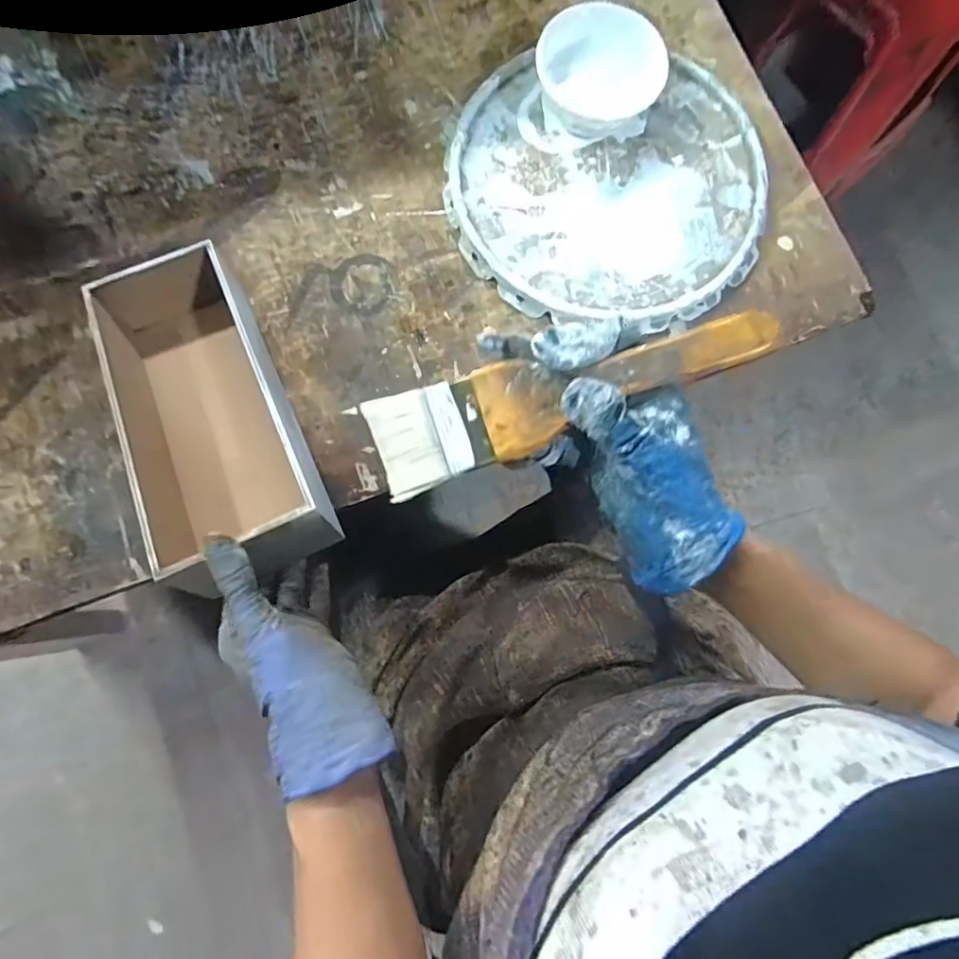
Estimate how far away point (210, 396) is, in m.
0.37
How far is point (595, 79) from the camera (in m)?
0.47
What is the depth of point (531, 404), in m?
0.27
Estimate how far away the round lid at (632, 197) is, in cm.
50.1
